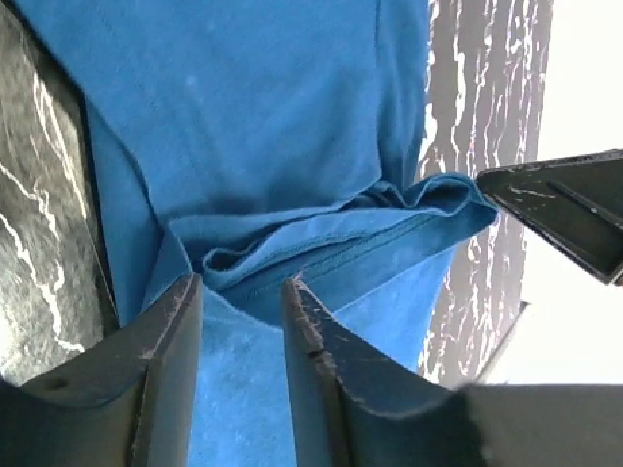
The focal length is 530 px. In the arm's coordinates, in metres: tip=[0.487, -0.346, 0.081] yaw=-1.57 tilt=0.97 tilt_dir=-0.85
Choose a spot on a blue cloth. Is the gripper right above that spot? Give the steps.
Blue cloth: at (238, 31)
Where the gripper would land: (120, 240)
Error right in the image ≈ 0.050 m
Error up in the image ≈ 0.071 m
Image right, in the arm's axes = (cos(yaw), sin(yaw)) = (cos(-1.57), sin(-1.57)) = (0.001, -1.000)
Image up, in the arm's axes = (-sin(yaw), cos(yaw)) = (1.000, 0.001)
Move = error right · image right + error up · image up = 0.050 · (0.001, -1.000) + 0.071 · (1.000, 0.001) = (0.071, -0.050) m
Goal = tip + move = (0.487, -0.346) + (0.071, -0.050) = (0.558, -0.396) m
Length of the move = √(0.071² + (-0.050)²) = 0.087 m
Lined up (within 0.02 m)? 0.087 ≥ 0.02, so no
